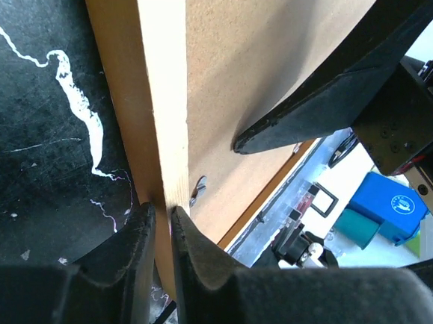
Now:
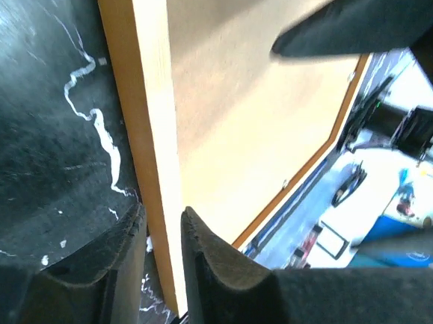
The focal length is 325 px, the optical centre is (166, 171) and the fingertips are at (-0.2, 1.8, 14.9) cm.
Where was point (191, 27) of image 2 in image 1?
out of view
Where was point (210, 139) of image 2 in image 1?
[224, 99]
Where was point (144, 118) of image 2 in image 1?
[138, 67]
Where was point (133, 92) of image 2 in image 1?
[118, 24]
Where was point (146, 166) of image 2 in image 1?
[140, 140]
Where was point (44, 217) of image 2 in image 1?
out of view
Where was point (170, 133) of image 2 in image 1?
[178, 92]
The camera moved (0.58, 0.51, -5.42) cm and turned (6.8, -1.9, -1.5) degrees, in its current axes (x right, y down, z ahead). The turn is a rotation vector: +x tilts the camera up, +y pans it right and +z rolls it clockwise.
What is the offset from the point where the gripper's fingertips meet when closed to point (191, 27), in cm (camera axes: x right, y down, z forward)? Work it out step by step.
Same point in image 1: out of view, so can't triangulate
Estimated depth ≈ 14.9 cm
Right of the camera = (x − centre x) × depth ÷ focal length = (191 − 166) × 14.9 ÷ 325 = 1.1 cm
Down from the camera = (y − centre y) × depth ÷ focal length = (27 − 171) × 14.9 ÷ 325 = -6.6 cm
From the fingertips = (right, down, depth) − fingertips = (1.1, -6.6, 14.9) − (-0.2, 1.8, 14.9) = (1.3, -8.4, 0.0) cm
Between the fingers? no
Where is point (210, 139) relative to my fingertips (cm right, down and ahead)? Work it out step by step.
Same point in image 1: (224, 99)
Lens distortion: small
With the camera's turn undone = (224, 99) rotated by (-6.8, 1.9, 1.5) degrees = (235, 140)
Disparity in x = 235 − 210 = 25 px
Pixels from centre = 235 − 166 = 69 px
Depth = (focal length × move right − pixels from centre × move ahead) ÷ disparity = (325 × 0.58 − 69 × (-5.42)) ÷ 25 = (188.5 − (-373.98)) ÷ 25 = 562.48 ÷ 25 = 22.5 cm
Right of the camera = (x − centre x) × depth ÷ focal length = (210 − 166) × 22.5 ÷ 325 = 3.0 cm
Down from the camera = (y − centre y) × depth ÷ focal length = (139 − 171) × 22.5 ÷ 325 = -2.2 cm
From the fingertips = (right, down, depth) − fingertips = (3.0, -2.2, 22.5) − (-0.2, 1.8, 14.9) = (3.2, -4.0, 7.6) cm
Between the fingers? no
